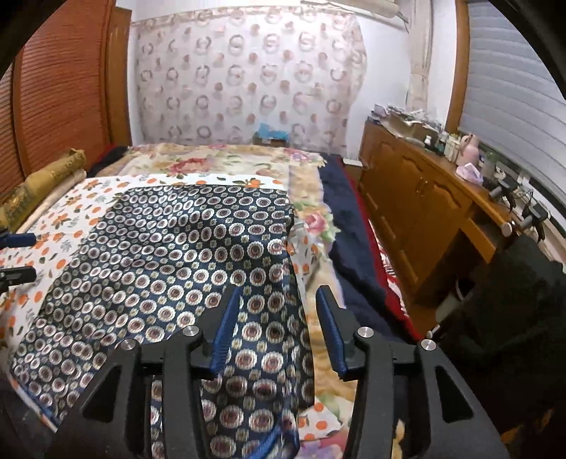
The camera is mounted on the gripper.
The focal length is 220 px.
1. Depth order question: does pixel (318,62) come after the floral cover @ (219,162) going away from the camera?
yes
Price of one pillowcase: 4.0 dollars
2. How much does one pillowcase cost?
4.0 dollars
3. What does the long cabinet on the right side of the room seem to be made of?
It seems to be made of brown wood.
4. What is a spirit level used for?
It is used to check whether a surface is level or upright.
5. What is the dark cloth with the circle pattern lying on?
An orange and white patterned cover
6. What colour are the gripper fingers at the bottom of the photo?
Black
